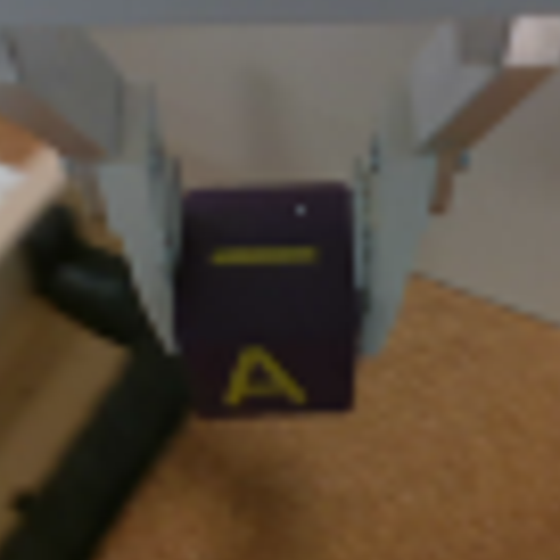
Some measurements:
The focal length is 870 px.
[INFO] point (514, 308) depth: 20.0 inches.
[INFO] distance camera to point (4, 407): 15.0 inches.
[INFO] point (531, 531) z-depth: 17.1 inches.
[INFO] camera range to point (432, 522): 17.2 inches.
